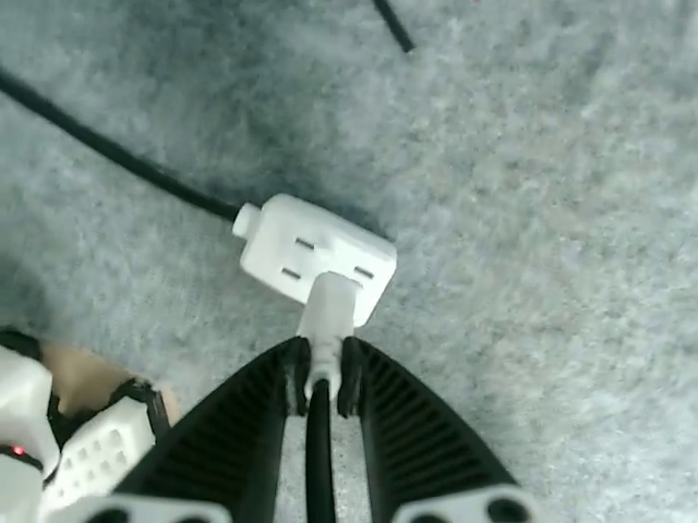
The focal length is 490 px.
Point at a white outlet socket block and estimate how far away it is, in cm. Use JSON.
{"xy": [299, 242], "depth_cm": 16.4}
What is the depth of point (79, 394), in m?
0.208
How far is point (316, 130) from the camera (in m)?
0.168
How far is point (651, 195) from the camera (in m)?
0.168
